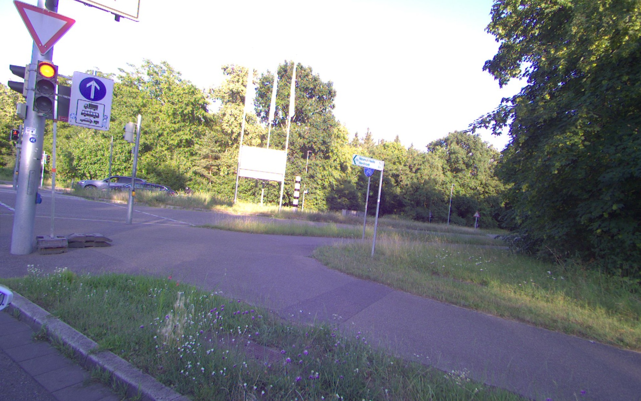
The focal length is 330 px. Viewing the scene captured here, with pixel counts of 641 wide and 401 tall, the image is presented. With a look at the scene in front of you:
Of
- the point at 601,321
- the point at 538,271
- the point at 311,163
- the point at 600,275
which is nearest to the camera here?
the point at 601,321

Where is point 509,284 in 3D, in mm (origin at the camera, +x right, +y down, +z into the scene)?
(4221, 1616, 7392)

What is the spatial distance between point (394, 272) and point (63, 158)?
4663 centimetres

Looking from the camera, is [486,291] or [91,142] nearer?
[486,291]

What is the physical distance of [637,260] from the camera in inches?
307

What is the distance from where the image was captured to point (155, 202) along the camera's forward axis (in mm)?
19095

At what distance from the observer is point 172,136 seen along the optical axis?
47.3m

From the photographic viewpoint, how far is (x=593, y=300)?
6.17 meters

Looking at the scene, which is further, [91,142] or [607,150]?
[91,142]

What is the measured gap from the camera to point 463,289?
6.40 meters

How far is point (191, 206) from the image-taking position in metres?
20.2

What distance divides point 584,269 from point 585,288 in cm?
272

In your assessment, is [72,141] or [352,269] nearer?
[352,269]

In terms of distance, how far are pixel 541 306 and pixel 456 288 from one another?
1.39m

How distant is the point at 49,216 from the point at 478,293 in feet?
41.6

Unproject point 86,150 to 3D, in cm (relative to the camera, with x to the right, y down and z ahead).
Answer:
(-2638, -638, 3701)

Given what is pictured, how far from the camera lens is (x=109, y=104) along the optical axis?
598cm

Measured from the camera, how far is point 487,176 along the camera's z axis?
79.4 meters

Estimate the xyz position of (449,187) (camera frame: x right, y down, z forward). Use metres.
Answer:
(26.96, -4.37, 69.54)

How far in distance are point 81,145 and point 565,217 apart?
44213 mm

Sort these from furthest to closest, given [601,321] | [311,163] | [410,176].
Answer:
[410,176] → [311,163] → [601,321]

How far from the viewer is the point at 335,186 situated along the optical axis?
55.1 metres

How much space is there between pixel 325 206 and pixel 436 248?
128ft
